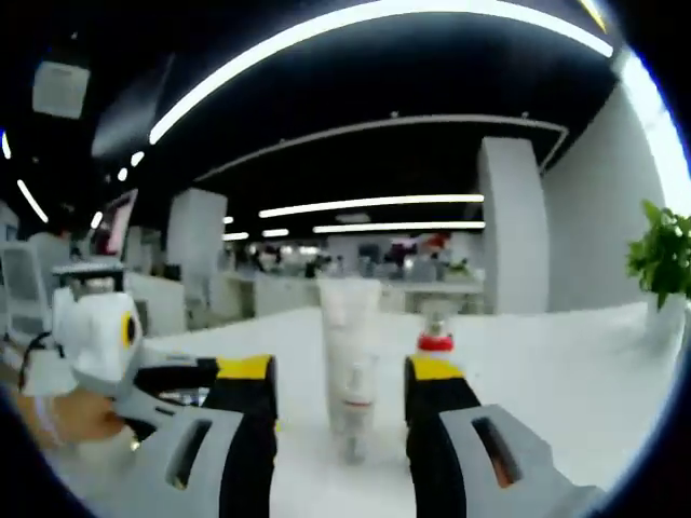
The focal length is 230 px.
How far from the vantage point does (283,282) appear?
2.839 m

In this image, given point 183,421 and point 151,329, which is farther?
point 151,329

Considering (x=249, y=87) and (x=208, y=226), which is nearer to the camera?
(x=249, y=87)

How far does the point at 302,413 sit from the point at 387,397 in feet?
0.433

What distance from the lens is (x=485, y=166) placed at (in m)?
2.290

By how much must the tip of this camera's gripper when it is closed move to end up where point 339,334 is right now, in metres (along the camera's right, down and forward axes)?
(-0.014, 0.019, 0.090)

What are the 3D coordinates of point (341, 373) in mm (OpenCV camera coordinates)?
(0, 116, 211)

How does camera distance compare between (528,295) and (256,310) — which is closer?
(528,295)

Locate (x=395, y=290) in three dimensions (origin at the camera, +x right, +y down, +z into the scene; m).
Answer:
(0.539, 0.324, 2.257)

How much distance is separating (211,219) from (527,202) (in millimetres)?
5101

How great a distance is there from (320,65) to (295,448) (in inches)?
103.86

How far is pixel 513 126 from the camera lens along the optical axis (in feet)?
6.017

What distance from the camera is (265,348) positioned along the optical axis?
514 millimetres

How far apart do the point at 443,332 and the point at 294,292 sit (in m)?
2.697

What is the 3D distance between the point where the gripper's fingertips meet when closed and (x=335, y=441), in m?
0.170

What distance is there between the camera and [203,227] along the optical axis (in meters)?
3.836

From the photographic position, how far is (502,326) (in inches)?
25.39

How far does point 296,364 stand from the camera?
1.420 feet

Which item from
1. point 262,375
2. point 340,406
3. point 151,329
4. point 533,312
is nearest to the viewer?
point 262,375

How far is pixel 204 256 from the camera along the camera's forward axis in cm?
379.9

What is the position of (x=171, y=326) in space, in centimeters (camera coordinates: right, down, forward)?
(-151.4, 60.1, 155.6)

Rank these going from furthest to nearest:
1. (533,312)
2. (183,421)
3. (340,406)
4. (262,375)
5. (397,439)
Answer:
1. (533,312)
2. (397,439)
3. (340,406)
4. (262,375)
5. (183,421)

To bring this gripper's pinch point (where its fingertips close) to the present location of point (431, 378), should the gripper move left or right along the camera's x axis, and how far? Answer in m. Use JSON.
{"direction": "right", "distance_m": 0.026}

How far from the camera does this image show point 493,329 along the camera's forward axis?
0.618 m

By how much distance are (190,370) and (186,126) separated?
3.782m

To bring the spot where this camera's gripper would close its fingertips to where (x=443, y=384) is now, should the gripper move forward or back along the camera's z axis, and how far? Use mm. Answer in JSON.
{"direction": "back", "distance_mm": 52}

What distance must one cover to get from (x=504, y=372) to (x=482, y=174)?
116.29 inches
